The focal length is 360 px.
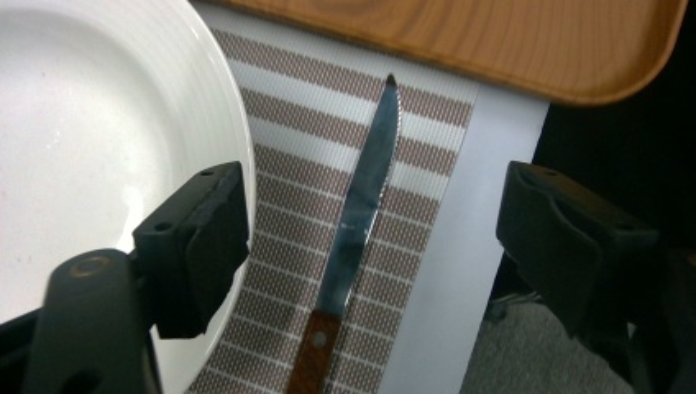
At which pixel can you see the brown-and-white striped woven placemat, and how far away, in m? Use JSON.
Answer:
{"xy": [427, 151], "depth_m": 0.158}

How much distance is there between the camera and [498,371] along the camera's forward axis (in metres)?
0.90

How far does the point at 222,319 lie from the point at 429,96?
124mm

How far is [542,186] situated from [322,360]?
0.11 meters

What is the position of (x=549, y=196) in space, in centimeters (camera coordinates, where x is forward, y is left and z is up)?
(8.3, -4.7, 0.0)

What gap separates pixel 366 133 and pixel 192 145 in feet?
0.24

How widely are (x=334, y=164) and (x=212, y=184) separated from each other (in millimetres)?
77

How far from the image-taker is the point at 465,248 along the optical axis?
15.5cm

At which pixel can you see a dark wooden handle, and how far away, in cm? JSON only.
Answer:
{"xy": [314, 355], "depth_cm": 14.3}

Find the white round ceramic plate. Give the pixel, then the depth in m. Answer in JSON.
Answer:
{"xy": [89, 122], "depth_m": 0.158}

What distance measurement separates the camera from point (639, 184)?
15.4 centimetres

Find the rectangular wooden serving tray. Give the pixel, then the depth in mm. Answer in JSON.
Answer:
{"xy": [508, 41], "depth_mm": 155}

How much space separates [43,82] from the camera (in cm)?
16.0

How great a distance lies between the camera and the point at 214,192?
86mm

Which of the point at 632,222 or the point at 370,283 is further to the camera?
the point at 370,283

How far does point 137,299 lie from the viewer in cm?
6.1

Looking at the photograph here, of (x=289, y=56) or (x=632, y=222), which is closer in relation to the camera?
(x=632, y=222)

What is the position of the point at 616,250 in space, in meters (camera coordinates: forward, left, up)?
(0.066, -0.050, -0.010)

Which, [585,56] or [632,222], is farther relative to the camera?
[585,56]

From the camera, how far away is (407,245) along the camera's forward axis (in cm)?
15.7

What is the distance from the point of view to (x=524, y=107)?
0.511ft
